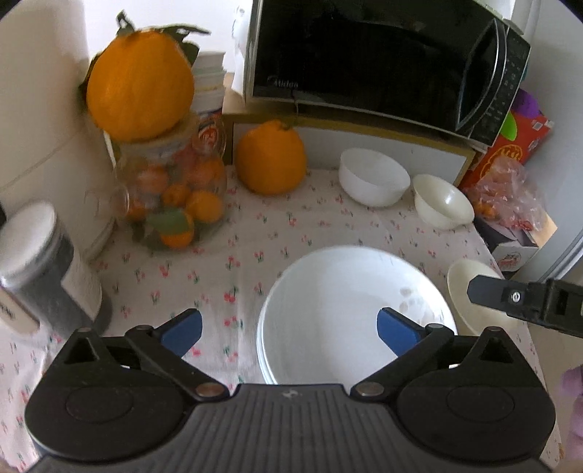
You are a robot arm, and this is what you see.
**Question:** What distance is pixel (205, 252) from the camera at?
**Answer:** 27.7 centimetres.

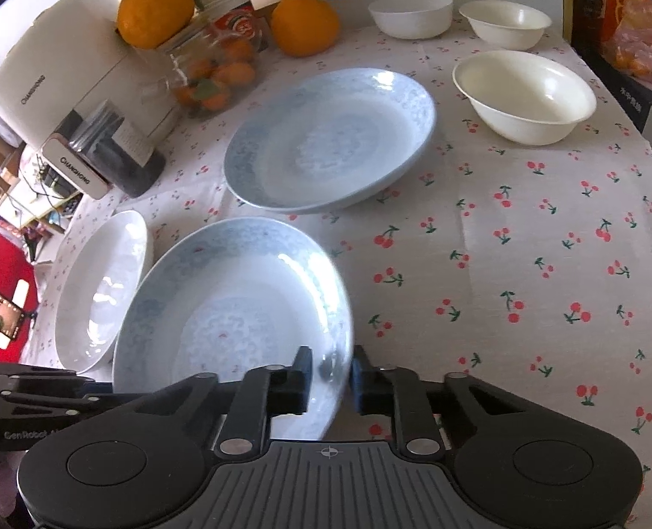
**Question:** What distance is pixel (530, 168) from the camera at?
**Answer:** 18.6 centimetres.

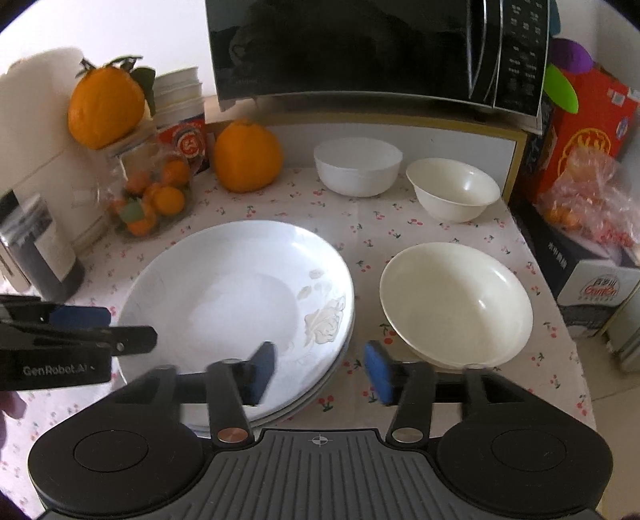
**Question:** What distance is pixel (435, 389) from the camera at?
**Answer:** 7.6 centimetres.

